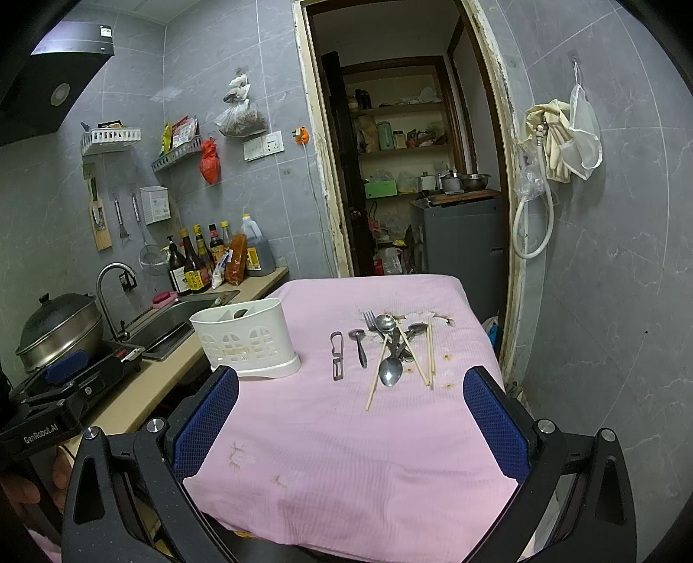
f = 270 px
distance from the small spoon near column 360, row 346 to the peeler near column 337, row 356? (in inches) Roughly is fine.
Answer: My estimate is 2 in.
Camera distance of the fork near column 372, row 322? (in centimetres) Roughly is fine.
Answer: The camera is 57 cm from the fork near column 372, row 322.
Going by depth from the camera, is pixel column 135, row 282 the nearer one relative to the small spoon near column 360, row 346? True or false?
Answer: False.
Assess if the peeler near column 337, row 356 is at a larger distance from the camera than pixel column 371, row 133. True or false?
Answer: False.
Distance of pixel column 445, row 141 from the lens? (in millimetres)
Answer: Pixel column 445, row 141 sits about 1833 mm away.
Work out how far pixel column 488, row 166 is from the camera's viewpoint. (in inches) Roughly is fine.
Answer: The camera is 55 in from pixel column 488, row 166.
